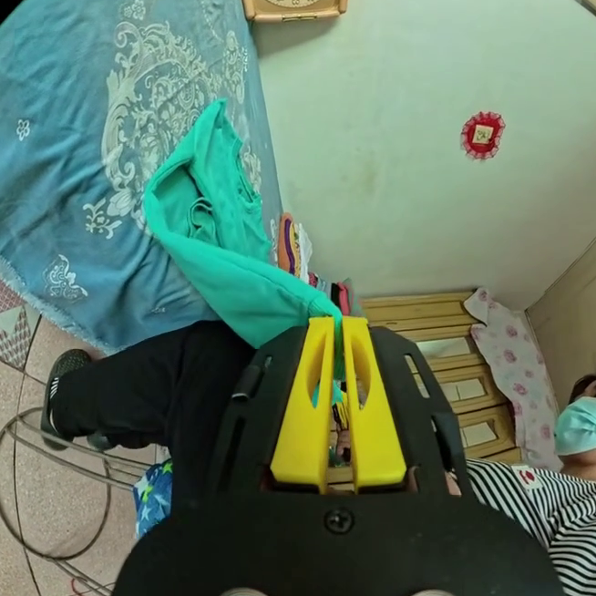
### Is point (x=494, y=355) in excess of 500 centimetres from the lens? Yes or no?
No.

